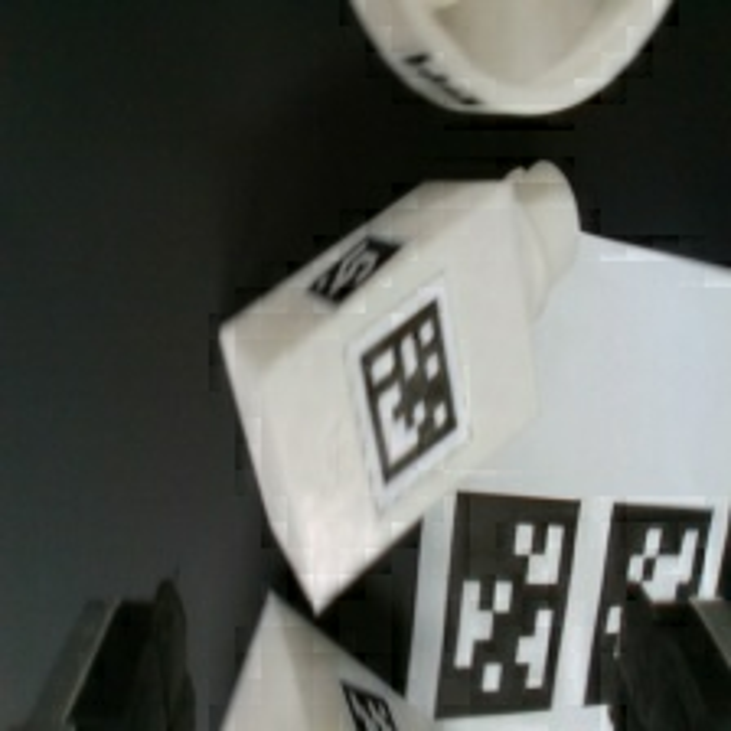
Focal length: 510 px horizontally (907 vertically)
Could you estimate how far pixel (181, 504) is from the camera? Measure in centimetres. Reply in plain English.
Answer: The z-distance from the camera to pixel (181, 504) is 14.6 centimetres.
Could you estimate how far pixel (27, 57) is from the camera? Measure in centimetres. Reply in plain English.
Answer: The z-distance from the camera to pixel (27, 57) is 12.1 centimetres.
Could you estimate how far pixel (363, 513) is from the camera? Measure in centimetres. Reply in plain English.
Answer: The z-distance from the camera to pixel (363, 513) is 12.2 centimetres.
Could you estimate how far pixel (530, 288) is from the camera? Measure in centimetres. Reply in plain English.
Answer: The z-distance from the camera to pixel (530, 288) is 13.4 centimetres.
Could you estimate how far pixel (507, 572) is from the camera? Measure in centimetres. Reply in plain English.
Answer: The z-distance from the camera to pixel (507, 572) is 17.9 centimetres.
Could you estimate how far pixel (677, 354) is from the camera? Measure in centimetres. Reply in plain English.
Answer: The z-distance from the camera to pixel (677, 354) is 18.5 centimetres.
